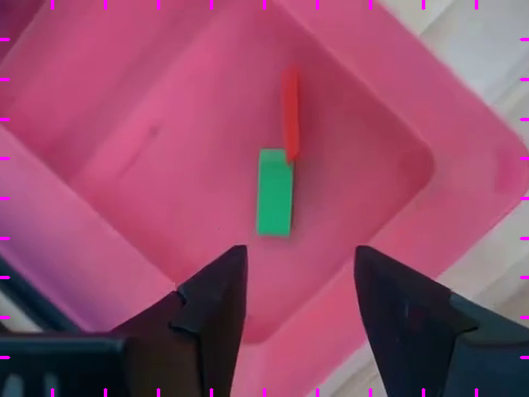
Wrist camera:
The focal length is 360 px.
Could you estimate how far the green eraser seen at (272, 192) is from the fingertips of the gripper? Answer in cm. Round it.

10 cm

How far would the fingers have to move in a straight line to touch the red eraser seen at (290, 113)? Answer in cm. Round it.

10 cm

